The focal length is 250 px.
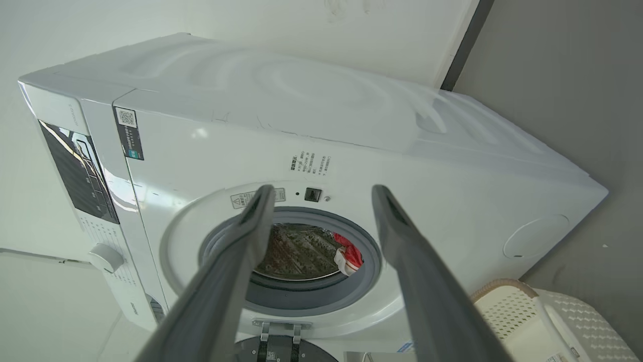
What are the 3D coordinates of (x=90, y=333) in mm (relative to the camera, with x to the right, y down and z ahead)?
(-966, 655, 991)

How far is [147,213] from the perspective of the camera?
1.183ft

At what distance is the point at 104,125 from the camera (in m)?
0.280

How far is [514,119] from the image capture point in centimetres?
60.3

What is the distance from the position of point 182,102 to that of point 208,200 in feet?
0.462

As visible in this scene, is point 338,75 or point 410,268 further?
point 338,75

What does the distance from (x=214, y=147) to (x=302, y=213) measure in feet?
0.539

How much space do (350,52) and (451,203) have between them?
0.632 metres

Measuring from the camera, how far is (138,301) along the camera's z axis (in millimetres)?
519

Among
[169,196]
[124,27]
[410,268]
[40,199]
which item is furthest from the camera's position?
[40,199]

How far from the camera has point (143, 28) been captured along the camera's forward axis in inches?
29.15

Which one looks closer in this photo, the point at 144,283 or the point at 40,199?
the point at 144,283

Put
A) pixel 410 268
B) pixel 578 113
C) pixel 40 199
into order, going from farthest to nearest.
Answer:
1. pixel 40 199
2. pixel 578 113
3. pixel 410 268

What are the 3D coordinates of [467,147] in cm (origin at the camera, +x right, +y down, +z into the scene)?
(22.7, -4.8, 37.9)

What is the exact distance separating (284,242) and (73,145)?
646 mm

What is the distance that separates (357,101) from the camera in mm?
458

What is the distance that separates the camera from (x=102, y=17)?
2.351 feet

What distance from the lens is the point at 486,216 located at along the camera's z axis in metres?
0.381

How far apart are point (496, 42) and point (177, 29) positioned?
3.099 ft

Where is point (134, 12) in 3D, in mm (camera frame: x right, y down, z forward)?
(-551, -493, 715)

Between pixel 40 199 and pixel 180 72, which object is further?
pixel 40 199

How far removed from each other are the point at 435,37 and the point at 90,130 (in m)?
0.896

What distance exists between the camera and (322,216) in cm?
39.5
